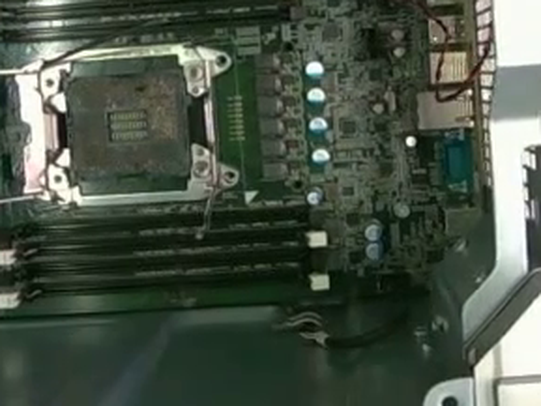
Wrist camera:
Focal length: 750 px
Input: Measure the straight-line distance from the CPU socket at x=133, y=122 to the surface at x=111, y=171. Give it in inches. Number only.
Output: 1.0
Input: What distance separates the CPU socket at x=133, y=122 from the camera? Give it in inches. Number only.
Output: 14.3
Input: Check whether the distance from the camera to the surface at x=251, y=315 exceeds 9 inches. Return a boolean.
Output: true
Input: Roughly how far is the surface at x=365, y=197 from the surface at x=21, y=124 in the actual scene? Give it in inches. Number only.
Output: 6.7
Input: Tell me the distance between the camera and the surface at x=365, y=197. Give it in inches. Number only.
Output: 14.2
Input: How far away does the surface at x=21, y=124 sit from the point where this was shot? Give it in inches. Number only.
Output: 14.5
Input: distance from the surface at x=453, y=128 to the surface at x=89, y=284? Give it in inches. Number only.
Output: 7.6
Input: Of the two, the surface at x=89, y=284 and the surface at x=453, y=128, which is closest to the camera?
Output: surface at x=453, y=128
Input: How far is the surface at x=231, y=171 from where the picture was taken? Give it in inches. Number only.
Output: 14.3
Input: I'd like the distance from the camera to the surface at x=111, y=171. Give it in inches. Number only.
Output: 14.5
